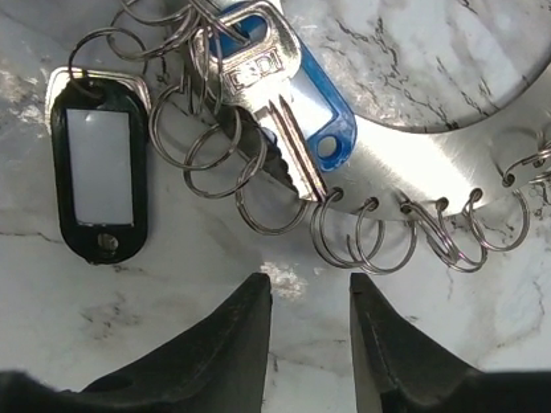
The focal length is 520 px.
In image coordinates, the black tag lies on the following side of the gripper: left.
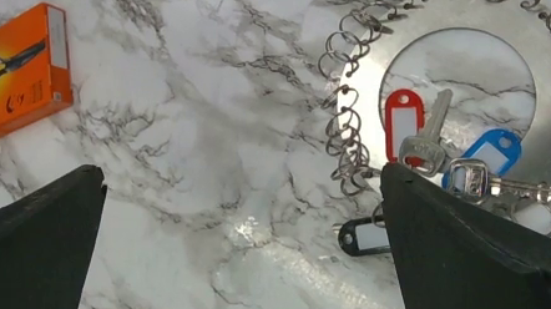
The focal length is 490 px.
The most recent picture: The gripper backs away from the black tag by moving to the left.
